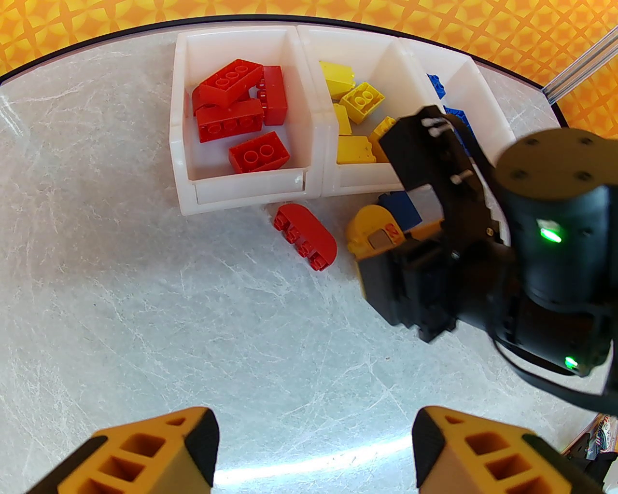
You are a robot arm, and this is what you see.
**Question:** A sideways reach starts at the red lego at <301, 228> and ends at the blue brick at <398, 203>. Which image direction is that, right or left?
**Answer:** Right

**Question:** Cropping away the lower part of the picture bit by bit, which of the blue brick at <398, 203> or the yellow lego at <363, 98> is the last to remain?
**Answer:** The yellow lego

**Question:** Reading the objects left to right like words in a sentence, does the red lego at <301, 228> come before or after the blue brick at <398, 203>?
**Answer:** Before

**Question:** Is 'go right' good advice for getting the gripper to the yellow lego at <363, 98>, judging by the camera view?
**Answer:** Yes

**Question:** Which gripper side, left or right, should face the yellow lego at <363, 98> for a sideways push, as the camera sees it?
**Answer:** Right

